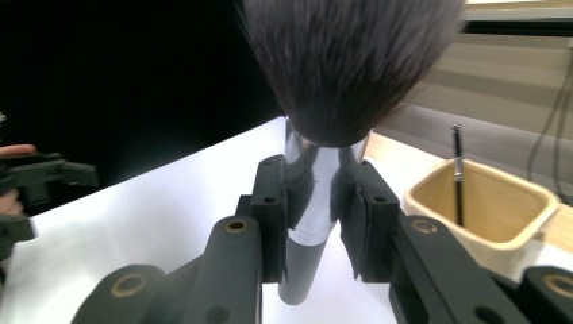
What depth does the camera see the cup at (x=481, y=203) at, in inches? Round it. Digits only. 10
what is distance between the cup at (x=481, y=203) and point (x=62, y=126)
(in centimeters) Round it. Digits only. 99
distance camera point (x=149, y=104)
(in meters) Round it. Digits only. 0.94
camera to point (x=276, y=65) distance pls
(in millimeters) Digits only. 63
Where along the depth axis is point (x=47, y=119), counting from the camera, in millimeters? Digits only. 792
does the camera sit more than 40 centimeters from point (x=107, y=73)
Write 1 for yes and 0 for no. 1
